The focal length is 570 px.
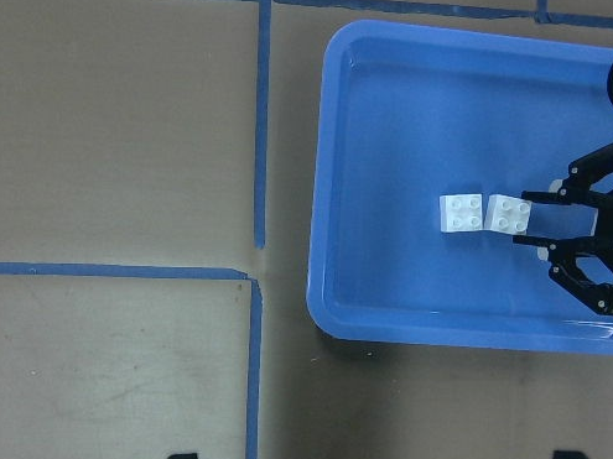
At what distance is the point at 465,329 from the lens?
0.48 metres

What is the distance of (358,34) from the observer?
18.86 inches

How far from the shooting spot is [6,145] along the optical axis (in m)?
0.50

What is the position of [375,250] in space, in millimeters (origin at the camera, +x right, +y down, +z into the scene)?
(62, 19, 510)

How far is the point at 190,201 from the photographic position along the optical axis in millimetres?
504

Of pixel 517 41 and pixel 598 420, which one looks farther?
pixel 598 420

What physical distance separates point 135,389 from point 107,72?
27.2cm

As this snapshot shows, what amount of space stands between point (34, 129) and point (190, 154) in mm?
130

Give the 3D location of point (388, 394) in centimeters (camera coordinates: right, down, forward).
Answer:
(7.4, 14.9, 51.2)

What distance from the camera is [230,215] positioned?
505 mm

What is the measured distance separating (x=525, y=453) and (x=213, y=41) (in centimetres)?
46.6

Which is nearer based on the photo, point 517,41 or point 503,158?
point 517,41

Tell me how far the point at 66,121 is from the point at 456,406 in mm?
423

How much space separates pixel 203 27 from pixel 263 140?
0.352 ft

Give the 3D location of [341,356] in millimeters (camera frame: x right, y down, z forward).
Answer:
(31, 114, 510)

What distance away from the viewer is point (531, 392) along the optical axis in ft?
1.70

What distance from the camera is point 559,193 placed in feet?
1.50

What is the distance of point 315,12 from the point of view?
1.665ft

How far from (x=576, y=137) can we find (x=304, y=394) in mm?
340

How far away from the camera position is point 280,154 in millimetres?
507
